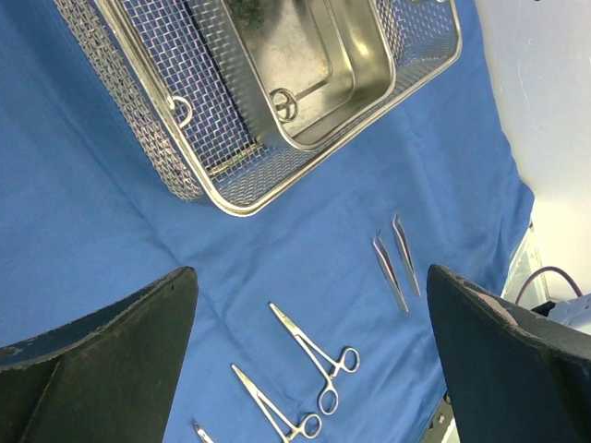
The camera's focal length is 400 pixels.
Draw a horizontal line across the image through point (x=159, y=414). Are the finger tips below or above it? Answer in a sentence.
In the image, the finger tips are above point (x=159, y=414).
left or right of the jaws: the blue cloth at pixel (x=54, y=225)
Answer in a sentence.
Relative to my fingers, the blue cloth is on my left.
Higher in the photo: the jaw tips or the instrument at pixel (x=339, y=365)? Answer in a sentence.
In the photo, the jaw tips appear higher than the instrument at pixel (x=339, y=365).
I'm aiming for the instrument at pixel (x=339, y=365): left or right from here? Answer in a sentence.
Relative to the gripper, the instrument at pixel (x=339, y=365) is on the right.
